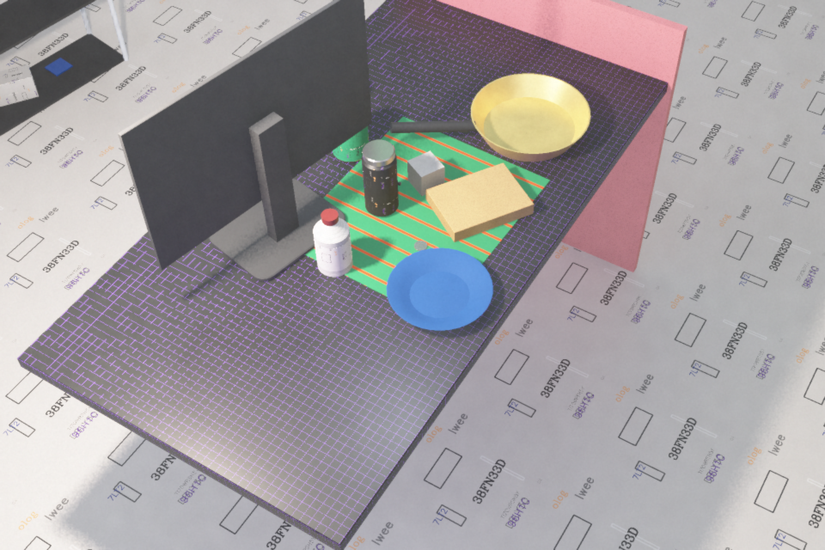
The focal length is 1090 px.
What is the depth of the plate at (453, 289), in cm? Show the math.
Real size: about 18.7 cm
Edges: (387, 289), (492, 289)
Apparent size = 492 - 387 = 105 px
Distance from the camera = focal length * real size / apparent size = 1090 * 18.7 / 105 = 194.1 cm
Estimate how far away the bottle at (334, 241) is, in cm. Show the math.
Real size: about 6.4 cm
Edges: (314, 244), (350, 240)
Apparent size = sqrt((350 - 314)^2 + (244 - 240)^2) = 36 px
Distance from the camera = focal length * real size / apparent size = 1090 * 6.4 / 36 = 193.8 cm
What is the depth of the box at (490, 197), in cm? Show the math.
Real size: about 17.4 cm
Edges: (437, 217), (520, 186)
Apparent size = sqrt((520 - 437)^2 + (217 - 186)^2) = 89 px
Distance from the camera = focal length * real size / apparent size = 1090 * 17.4 / 89 = 213.1 cm
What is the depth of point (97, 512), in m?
2.375
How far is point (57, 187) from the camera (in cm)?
301.7
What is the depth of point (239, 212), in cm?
193.7
